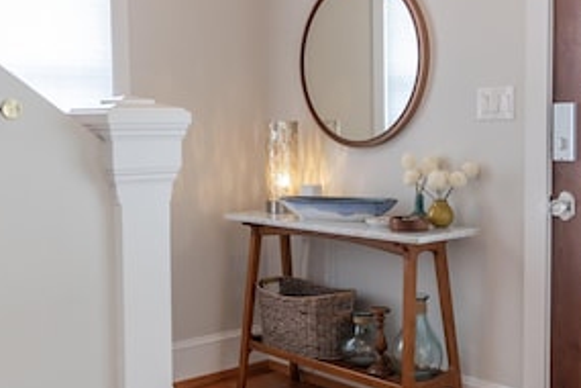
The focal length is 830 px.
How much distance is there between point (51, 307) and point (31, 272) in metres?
0.10

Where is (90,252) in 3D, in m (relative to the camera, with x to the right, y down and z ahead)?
(-0.48, 0.14, 1.98)

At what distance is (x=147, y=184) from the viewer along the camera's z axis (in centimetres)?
203

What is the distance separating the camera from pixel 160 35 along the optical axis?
142 inches

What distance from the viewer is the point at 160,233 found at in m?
2.07

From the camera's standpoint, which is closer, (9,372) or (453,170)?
(9,372)

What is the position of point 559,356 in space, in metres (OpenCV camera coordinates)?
(0.93, 0.56, 2.86)

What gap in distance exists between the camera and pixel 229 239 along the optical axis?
12.8ft

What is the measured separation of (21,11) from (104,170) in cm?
150

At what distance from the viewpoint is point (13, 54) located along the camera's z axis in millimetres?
3189

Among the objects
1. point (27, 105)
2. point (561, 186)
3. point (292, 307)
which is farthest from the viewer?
point (292, 307)

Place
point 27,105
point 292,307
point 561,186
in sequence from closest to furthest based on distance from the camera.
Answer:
point 27,105
point 561,186
point 292,307

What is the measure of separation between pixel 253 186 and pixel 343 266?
63 centimetres

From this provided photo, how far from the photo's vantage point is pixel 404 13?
129 inches

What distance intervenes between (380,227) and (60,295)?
1.46 meters

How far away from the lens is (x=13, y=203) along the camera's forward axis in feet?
6.04

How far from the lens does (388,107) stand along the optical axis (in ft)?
11.1

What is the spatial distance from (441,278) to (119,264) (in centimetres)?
137

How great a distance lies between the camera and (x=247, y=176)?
3957 mm

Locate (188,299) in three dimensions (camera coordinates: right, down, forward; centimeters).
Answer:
(-46, 48, 377)

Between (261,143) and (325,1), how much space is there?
0.78 metres

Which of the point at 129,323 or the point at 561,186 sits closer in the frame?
the point at 129,323

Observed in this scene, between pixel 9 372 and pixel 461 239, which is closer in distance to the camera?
pixel 9 372
